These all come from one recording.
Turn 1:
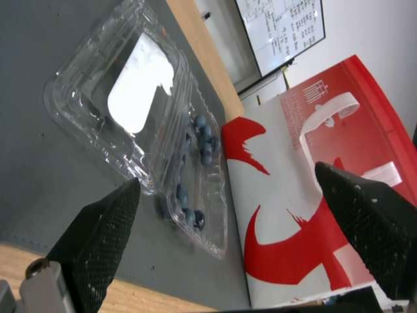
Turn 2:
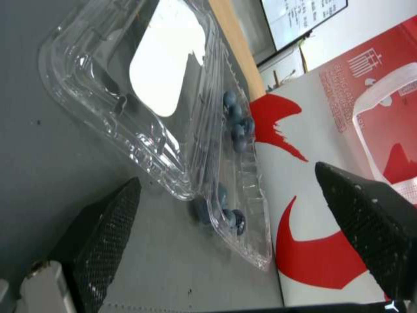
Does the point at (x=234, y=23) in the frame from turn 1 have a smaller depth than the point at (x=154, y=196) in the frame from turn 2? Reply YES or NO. NO
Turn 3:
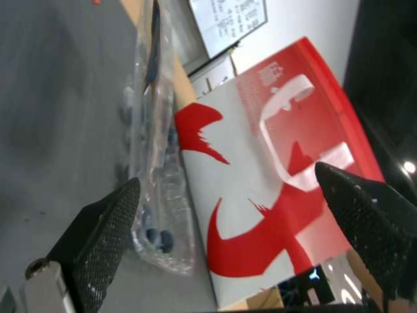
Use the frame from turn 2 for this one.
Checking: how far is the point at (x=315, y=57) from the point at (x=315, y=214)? approx. 3267 mm
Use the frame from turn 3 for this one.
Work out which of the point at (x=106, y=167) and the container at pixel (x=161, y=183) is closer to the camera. the point at (x=106, y=167)
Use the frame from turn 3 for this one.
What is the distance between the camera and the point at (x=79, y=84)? approx. 178 mm
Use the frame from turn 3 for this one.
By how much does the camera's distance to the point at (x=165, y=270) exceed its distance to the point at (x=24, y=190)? approx. 97 mm
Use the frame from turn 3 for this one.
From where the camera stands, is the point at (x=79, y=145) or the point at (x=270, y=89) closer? the point at (x=79, y=145)
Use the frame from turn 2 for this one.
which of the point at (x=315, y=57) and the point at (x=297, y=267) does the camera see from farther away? the point at (x=315, y=57)
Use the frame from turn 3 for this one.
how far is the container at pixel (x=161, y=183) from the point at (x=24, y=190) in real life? approx. 162 mm
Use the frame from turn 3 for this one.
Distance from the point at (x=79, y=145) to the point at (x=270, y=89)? approx. 322 mm
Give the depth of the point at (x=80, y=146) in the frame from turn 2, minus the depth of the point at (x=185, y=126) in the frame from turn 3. -336 mm
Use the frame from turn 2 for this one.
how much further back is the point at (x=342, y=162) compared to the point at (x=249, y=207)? approx. 57 mm
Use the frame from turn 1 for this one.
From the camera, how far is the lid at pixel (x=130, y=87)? approx. 210 mm
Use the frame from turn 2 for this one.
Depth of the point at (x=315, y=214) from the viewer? approx. 313 mm
